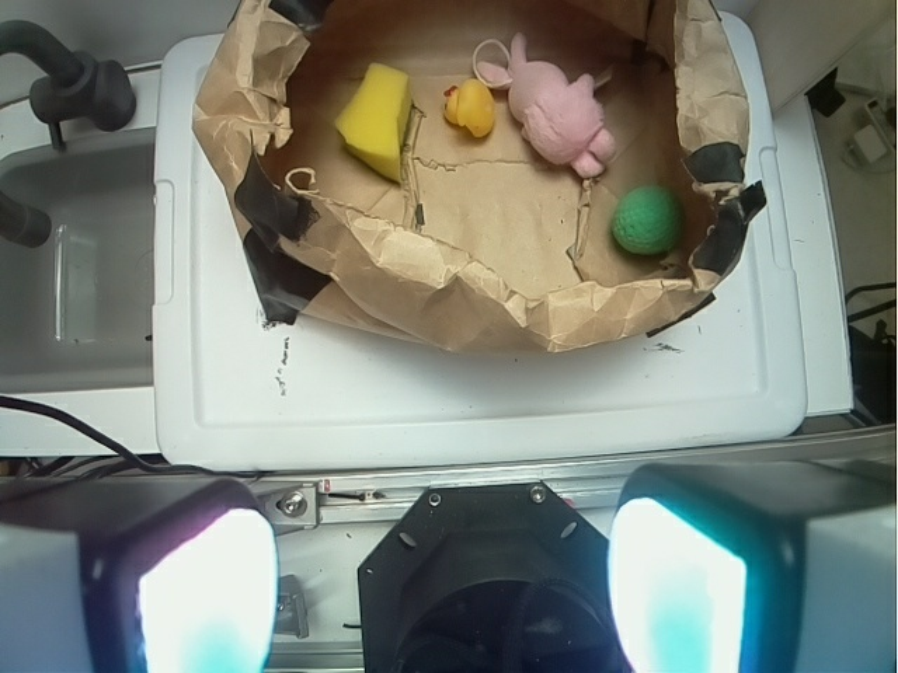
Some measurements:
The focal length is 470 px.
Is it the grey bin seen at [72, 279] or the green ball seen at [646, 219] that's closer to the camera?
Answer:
The green ball.
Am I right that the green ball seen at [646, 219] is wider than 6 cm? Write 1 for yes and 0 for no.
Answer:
0
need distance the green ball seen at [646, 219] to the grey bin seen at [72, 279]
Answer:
15 in.
